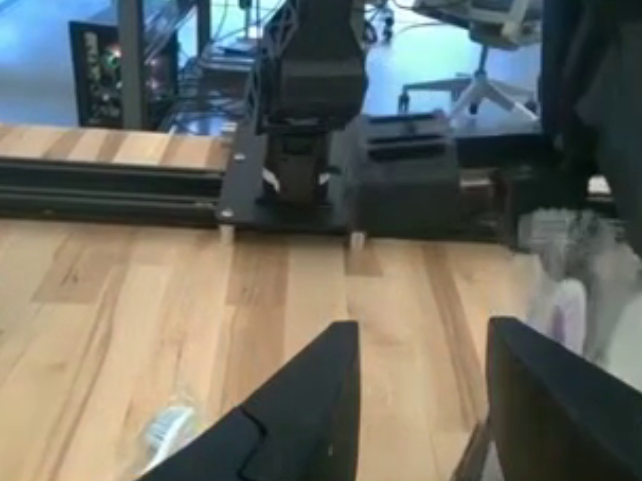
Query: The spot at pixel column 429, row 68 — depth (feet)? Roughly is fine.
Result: 11
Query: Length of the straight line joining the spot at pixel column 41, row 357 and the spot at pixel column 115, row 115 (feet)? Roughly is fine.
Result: 6
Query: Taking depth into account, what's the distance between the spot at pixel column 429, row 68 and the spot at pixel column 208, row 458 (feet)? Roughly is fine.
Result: 12
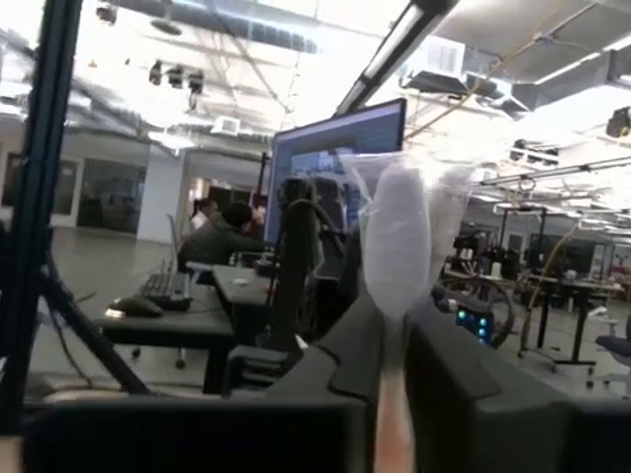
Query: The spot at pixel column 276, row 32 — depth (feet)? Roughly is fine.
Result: 12
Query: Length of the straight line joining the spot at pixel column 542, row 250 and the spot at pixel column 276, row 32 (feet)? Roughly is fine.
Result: 13
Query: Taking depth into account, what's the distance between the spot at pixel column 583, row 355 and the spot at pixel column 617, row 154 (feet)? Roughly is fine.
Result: 8
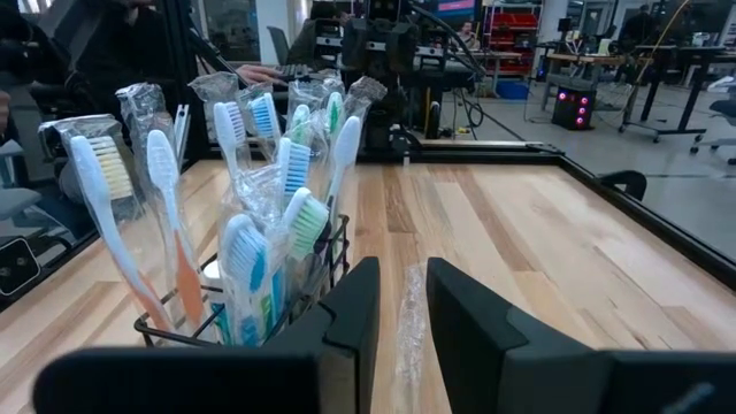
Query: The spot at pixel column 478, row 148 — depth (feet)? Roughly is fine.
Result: 3
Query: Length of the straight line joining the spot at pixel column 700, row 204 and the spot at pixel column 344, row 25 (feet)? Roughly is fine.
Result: 11
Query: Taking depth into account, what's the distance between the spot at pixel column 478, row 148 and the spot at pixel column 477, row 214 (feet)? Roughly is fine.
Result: 1
